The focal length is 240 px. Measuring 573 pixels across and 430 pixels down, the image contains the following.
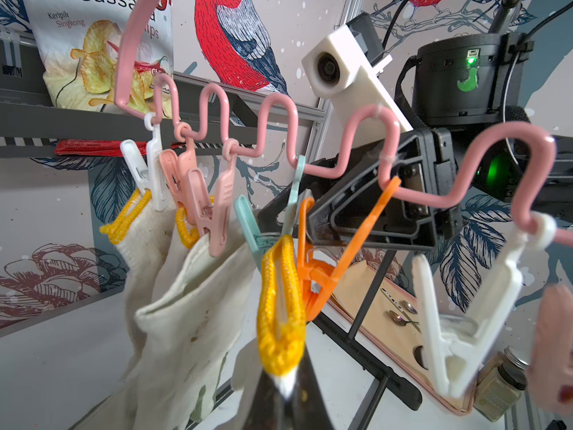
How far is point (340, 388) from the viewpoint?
46.8 cm

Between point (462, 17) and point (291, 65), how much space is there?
0.426 meters

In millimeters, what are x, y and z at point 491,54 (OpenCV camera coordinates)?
(144, -106, 170)

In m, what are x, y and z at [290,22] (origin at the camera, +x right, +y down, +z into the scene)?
(0.011, -0.467, 0.615)

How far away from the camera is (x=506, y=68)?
6.83 inches

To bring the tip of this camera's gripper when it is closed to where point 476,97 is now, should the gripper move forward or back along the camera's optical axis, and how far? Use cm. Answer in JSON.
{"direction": "forward", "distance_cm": 8.3}

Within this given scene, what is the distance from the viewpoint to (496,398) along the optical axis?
483mm

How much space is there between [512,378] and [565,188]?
0.480 metres

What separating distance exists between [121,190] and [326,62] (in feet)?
1.640

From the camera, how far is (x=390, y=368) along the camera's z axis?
508 millimetres

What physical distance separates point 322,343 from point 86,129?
547 mm

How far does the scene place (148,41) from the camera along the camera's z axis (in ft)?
1.014

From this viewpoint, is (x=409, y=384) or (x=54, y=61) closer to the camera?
(x=54, y=61)

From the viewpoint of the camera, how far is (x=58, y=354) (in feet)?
1.283

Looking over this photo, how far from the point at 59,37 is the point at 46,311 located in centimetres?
46.3

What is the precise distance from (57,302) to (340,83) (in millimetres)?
632

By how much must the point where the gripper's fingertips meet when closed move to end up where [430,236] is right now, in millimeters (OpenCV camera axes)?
(81, -37, 39)

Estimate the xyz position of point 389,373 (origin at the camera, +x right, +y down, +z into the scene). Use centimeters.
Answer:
(20.7, 29.9, 49.7)

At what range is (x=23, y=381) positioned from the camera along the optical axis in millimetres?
352

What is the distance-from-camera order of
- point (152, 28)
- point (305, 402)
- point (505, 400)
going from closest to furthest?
point (305, 402)
point (152, 28)
point (505, 400)

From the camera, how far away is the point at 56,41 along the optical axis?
0.884 feet

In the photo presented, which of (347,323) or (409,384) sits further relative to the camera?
(347,323)

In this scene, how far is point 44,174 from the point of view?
0.395 meters

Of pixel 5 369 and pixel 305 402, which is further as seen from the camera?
pixel 5 369

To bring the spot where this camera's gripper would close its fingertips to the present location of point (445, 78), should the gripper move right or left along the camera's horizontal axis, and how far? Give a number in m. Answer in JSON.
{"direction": "right", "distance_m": 0.123}

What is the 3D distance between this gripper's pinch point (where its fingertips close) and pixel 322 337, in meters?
0.518

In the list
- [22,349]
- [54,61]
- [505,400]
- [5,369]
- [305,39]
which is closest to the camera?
[54,61]
